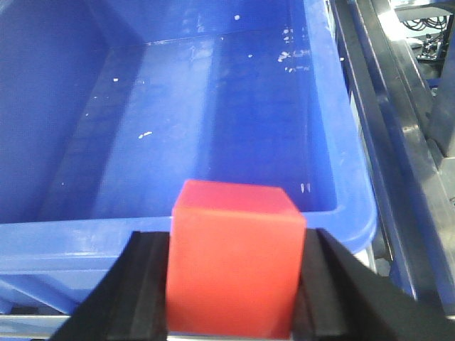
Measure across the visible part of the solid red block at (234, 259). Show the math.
True size ≈ 3.2 cm
Edges: (169, 254), (300, 266)
Size in the image = √((300 − 169)² + (266 − 254)²) = 132 px
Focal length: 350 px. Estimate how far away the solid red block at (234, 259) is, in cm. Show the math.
Distance from the camera = focal length × true size ÷ size in the image = 350 × 3.2 ÷ 132 = 8.5 cm
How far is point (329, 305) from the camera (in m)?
0.080
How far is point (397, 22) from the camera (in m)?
0.521
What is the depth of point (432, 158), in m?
0.355
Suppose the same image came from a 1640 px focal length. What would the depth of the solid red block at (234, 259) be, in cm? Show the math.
Distance from the camera = focal length × true size ÷ size in the image = 1640 × 3.2 ÷ 132 = 39.8 cm
